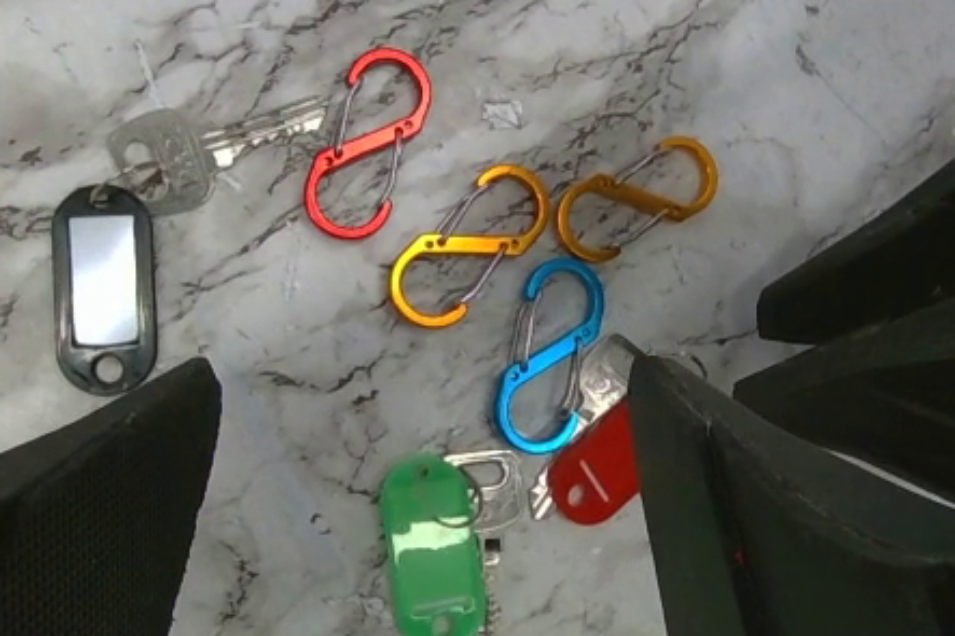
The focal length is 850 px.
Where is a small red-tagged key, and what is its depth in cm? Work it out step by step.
Location: (593, 475)
Edges: (579, 439), (630, 497)
Size in pixels = √((630 − 579)² + (497 − 439)²) = 77 px
True size ≈ 2.1 cm
Depth = focal length × true size ÷ size in pixels = 850 × 2.1 ÷ 77 = 23.2 cm
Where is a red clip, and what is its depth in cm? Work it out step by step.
Location: (339, 154)
Edges: (334, 233), (402, 51)
Size in pixels = √((402 − 334)² + (233 − 51)²) = 194 px
True size ≈ 5.0 cm
Depth = focal length × true size ÷ size in pixels = 850 × 5.0 ÷ 194 = 21.9 cm
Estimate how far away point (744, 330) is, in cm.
24.1
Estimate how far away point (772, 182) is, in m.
0.25
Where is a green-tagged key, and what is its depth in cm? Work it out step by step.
Location: (425, 492)
Edges: (389, 558), (479, 547)
Size in pixels = √((479 − 389)² + (558 − 547)²) = 91 px
True size ≈ 2.2 cm
Depth = focal length × true size ÷ size in pixels = 850 × 2.2 ÷ 91 = 20.5 cm
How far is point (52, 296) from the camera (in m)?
0.19
